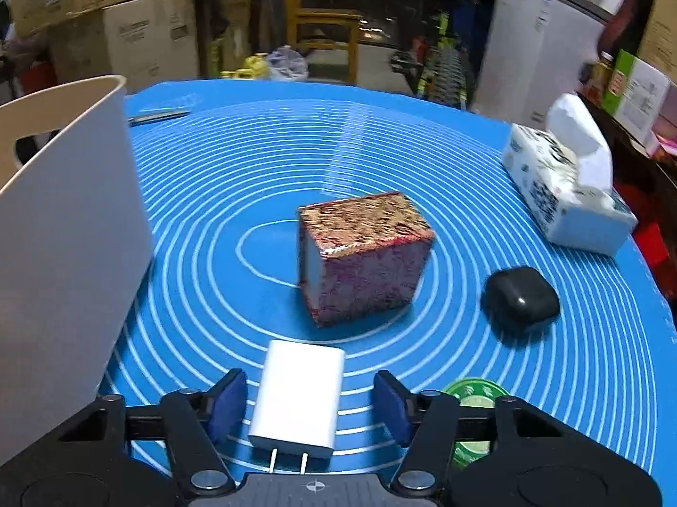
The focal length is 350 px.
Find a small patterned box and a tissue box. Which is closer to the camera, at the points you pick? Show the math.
Small patterned box: at (363, 249), depth ≈ 15.1 cm
Tissue box: at (591, 220), depth ≈ 21.3 cm
Depths: 15.1 < 21.3
Closer to the camera: small patterned box
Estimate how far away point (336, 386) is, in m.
0.144
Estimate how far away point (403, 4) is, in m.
2.016
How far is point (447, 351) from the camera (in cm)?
18.0
